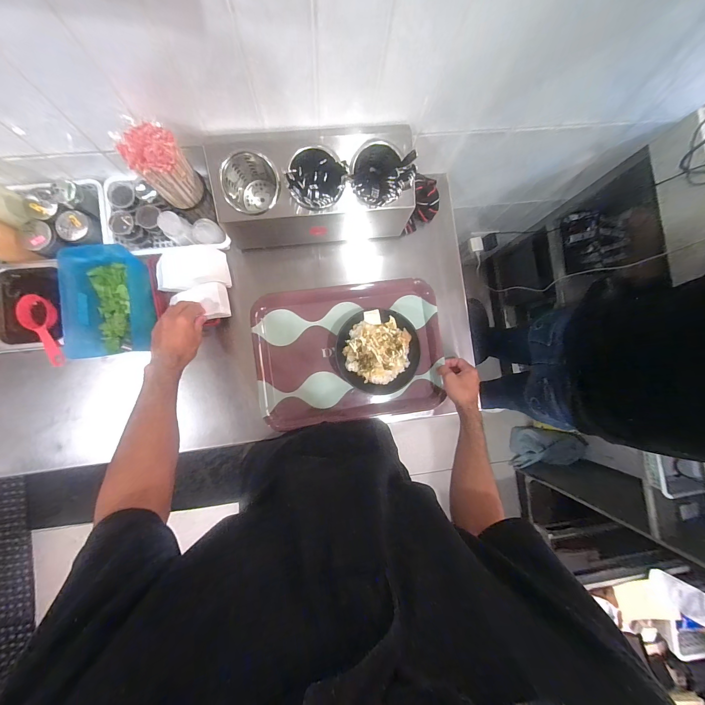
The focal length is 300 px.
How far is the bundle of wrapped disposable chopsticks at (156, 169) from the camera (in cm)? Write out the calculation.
Edges: (133, 125), (189, 209)
Physical span: about 18.2 cm
Apparent span = sqrt((189 - 133)^2 + (209 - 125)^2) = 101 px
Depth = focal length * physical span / apparent span = 300 * 18.2 / 101 = 54.1 cm
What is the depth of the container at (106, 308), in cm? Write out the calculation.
Edges: (105, 244), (105, 356)
Physical span: about 22.9 cm
Apparent span = 356 - 244 = 112 px
Depth = focal length * physical span / apparent span = 300 * 22.9 / 112 = 61.3 cm
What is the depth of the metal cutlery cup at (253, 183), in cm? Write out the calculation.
Edges: (250, 151), (250, 215)
Physical span: about 13.0 cm
Apparent span = 215 - 151 = 64 px
Depth = focal length * physical span / apparent span = 300 * 13.0 / 64 = 60.9 cm
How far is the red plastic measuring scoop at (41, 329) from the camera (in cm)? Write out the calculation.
Edges: (17, 302), (64, 362)
Physical span: about 15.2 cm
Apparent span = sqrt((64 - 17)^2 + (362 - 302)^2) = 76 px
Depth = focal length * physical span / apparent span = 300 * 15.2 / 76 = 60.0 cm
